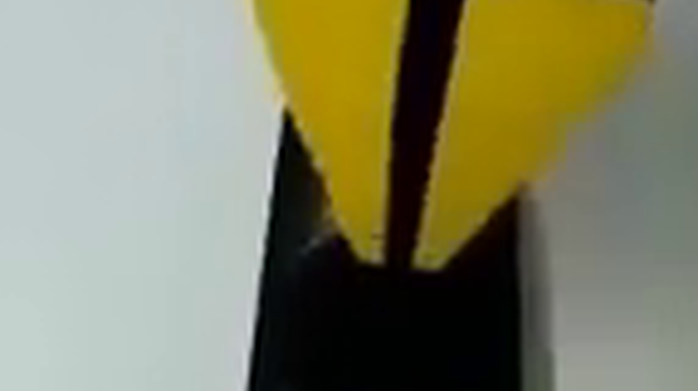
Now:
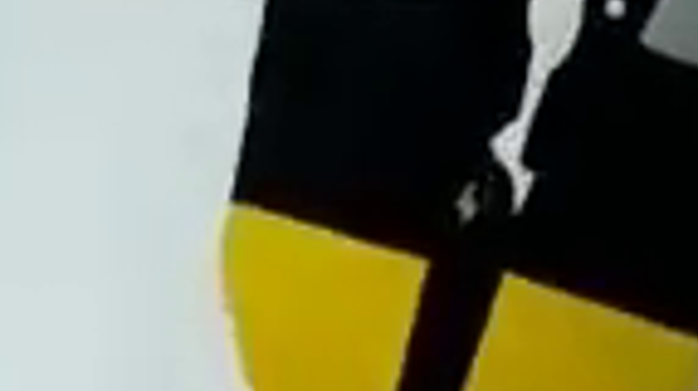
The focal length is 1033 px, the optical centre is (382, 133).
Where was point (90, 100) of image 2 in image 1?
[83, 26]
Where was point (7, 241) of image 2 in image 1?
out of view
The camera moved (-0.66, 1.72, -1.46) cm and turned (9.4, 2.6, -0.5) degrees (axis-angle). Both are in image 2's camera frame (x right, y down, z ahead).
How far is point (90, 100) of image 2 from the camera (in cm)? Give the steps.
In image 1: (83, 26)
Lens distortion: too large to triangulate
Depth by eye ≈ 20.7 cm
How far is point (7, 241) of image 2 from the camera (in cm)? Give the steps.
In image 1: out of view, so can't triangulate
Depth by eye ≈ 17.8 cm
